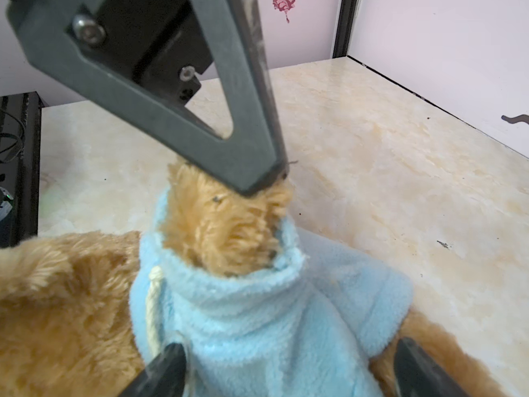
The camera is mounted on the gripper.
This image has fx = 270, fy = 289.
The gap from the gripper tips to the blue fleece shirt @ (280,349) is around 2.0 centimetres.
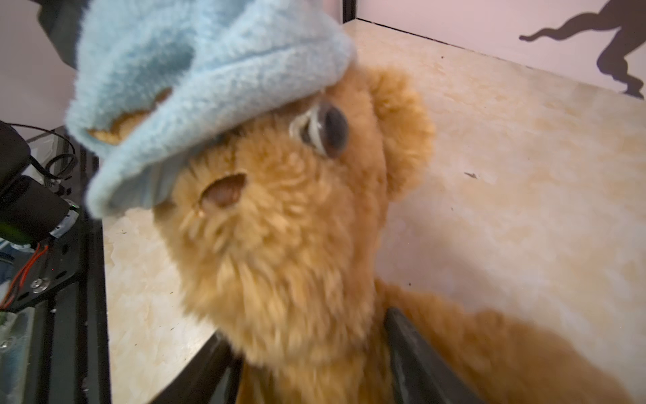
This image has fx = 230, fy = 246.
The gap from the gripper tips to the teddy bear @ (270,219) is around 6.1 centimetres.
